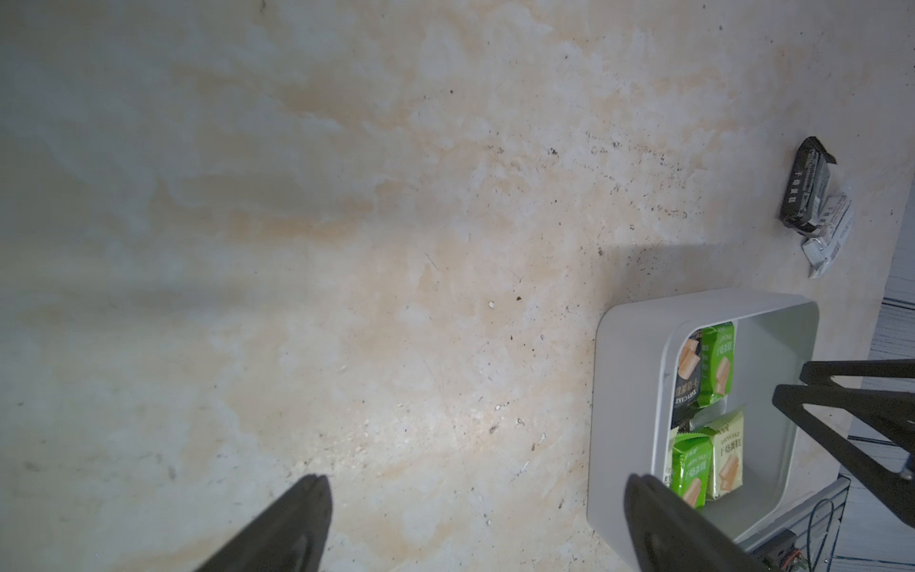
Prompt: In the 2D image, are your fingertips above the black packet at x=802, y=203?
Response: No.

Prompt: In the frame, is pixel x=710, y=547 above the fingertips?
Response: No.

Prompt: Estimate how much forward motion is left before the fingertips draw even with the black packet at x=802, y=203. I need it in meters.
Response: Approximately 0.241 m.

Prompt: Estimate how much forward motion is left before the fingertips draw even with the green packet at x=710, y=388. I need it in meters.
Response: Approximately 0.143 m.

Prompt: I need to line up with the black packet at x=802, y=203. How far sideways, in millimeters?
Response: 320 mm right.

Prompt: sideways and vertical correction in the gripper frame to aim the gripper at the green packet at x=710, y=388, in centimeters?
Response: 20.7 cm right, 9.9 cm down.

